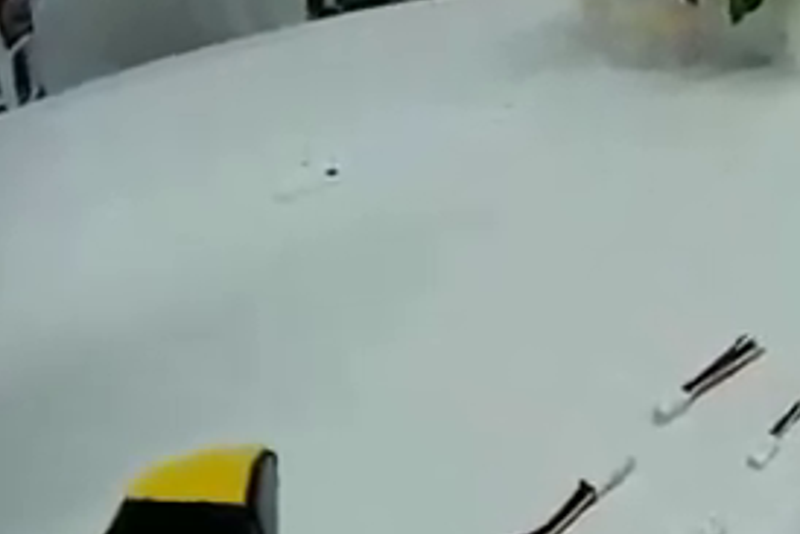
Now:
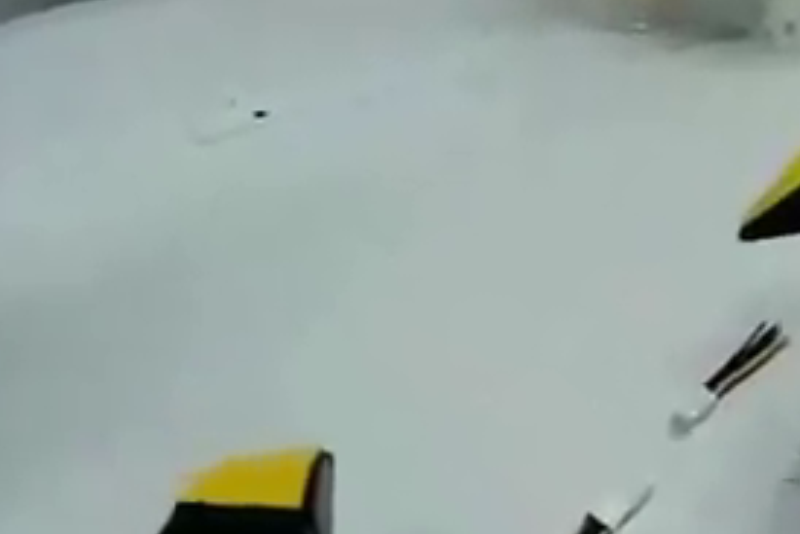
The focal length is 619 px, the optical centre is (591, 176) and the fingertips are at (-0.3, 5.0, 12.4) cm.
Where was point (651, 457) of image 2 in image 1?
[637, 439]
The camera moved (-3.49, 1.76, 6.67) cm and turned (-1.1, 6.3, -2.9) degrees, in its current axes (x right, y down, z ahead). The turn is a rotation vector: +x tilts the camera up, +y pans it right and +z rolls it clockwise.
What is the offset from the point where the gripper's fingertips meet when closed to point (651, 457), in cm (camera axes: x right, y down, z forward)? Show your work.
Match in image 1: (637, 439)
Lens distortion: noticeable, but triangulation still works here
Without the rotation = (637, 439) rotated by (1.1, -6.3, 2.9) degrees = (556, 425)
Disparity in x = 556 - 651 = -95 px
Pixels from centre = 556 - 591 = -35 px
Depth = (focal length * move right - pixels from centre * move ahead) / disparity = (619 * (-3.49) - (-35) * 6.67) / (-95) = (-2160.31 - (-233.45)) / (-95) = -1926.86 / (-95) = 20.3 cm
Right of the camera ~ 2.1 cm
Down from the camera ~ 10.0 cm
From the fingertips = (right, down, depth) - fingertips = (2.1, 10.0, 20.3) - (-0.3, 5.0, 12.4) = (2.4, 5.0, 7.9) cm
Between the fingers? no
